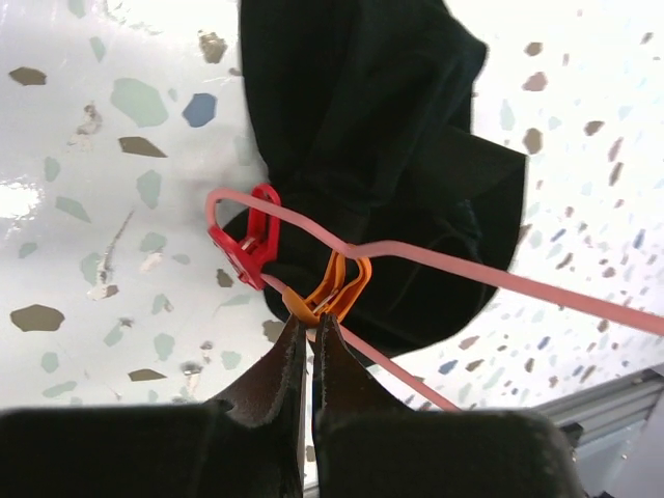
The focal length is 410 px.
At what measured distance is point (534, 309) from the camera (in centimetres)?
35.8

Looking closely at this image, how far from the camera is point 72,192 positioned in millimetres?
166

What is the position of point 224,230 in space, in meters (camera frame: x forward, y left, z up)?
(0.191, 0.054, 0.010)

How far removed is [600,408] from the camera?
0.52m

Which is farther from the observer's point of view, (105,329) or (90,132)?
(105,329)

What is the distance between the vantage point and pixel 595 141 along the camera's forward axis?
30.3 centimetres

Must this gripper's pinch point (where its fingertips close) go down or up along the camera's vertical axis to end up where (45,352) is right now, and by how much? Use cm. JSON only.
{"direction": "down", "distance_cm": 2.2}

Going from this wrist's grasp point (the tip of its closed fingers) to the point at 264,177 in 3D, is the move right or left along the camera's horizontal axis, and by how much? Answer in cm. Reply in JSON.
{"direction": "left", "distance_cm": 2.9}

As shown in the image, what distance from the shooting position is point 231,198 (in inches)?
7.16

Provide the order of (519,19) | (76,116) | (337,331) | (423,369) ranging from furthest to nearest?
(423,369)
(519,19)
(76,116)
(337,331)

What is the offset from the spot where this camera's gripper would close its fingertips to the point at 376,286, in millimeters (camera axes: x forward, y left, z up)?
(38, -25, 9)

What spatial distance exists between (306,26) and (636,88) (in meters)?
0.27

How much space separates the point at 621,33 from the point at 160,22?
292 mm

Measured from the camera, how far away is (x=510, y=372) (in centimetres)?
38.3

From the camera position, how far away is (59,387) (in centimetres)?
19.6

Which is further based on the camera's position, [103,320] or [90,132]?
[103,320]

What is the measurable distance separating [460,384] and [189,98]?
306 millimetres

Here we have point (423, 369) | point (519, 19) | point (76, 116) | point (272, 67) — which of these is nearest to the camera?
point (76, 116)

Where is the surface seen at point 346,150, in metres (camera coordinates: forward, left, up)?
(0.184, -0.003, 0.046)

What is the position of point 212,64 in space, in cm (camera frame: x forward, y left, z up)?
(17.0, 5.4, 7.9)

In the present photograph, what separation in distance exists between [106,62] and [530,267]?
1.031 ft

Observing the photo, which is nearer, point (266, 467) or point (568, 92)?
point (266, 467)

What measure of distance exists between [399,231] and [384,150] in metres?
0.04

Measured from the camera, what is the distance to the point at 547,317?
373mm

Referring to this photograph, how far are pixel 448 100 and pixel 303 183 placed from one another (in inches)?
3.06

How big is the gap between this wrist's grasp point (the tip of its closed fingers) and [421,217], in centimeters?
8.0

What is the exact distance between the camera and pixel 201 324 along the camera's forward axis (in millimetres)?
216
